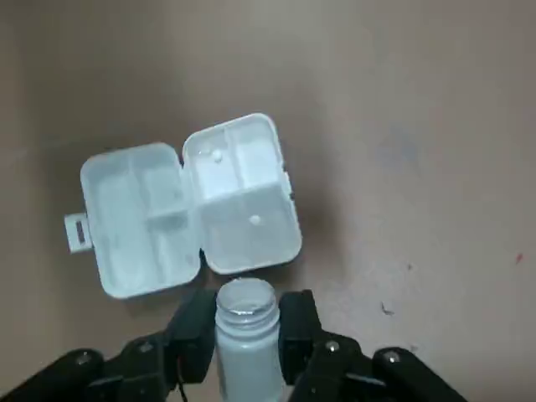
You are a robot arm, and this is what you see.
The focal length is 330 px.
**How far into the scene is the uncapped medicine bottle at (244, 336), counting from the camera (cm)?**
11.9 cm

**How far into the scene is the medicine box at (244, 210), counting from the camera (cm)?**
23.7 cm

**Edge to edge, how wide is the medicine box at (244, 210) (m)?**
0.105 m

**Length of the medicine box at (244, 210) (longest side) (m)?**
0.164 m

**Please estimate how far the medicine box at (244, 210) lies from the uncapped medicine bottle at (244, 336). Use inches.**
5.0 in

